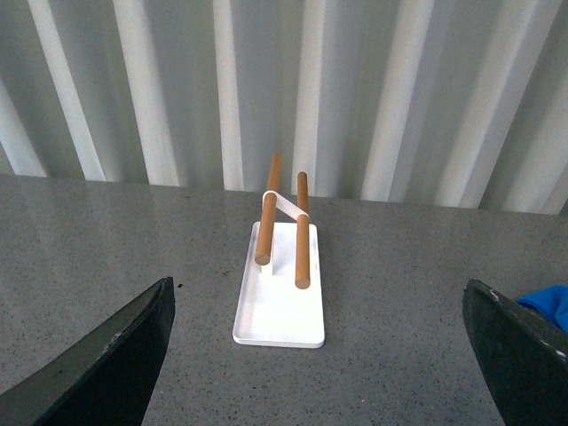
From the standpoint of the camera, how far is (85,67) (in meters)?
0.622

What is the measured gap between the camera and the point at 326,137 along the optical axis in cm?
64.2

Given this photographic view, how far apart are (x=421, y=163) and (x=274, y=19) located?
383mm

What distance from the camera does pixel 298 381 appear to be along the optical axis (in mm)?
374

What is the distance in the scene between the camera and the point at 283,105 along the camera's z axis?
64.7 cm

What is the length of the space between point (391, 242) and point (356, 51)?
320mm

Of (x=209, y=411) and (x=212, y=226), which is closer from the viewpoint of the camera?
(x=209, y=411)

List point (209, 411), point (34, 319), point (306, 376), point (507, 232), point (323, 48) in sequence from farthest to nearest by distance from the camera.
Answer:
point (507, 232), point (323, 48), point (34, 319), point (306, 376), point (209, 411)

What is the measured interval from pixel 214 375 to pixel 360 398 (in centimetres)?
15.4

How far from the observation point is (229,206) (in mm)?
676

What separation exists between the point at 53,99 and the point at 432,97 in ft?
2.334

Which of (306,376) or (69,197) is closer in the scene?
(306,376)

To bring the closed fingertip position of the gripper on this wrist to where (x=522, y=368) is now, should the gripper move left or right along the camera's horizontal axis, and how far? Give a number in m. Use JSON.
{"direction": "right", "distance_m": 0.044}

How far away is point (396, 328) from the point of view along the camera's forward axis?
1.449 feet

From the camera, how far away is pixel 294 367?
0.387 metres

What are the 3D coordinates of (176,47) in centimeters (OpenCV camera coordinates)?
(-18.5, -29.4, 60.6)

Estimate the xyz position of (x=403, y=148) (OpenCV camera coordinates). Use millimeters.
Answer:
(222, -130, 657)

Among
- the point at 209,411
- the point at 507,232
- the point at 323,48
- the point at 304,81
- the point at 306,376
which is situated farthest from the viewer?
the point at 507,232

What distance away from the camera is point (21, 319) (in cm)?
42.8

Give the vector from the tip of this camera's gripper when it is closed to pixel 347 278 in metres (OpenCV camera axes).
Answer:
(0.084, 0.066, 0.416)

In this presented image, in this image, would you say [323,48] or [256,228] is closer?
[323,48]

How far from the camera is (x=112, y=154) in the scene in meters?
0.725

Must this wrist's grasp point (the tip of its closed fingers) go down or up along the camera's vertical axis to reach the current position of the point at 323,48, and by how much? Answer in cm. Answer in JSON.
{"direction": "up", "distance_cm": 28.3}

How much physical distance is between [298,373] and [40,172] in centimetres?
70.5

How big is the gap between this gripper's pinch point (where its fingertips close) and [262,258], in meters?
0.231

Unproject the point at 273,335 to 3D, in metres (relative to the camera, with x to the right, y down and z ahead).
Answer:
(-0.012, 0.139, 0.422)

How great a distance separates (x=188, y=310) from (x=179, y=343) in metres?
0.053
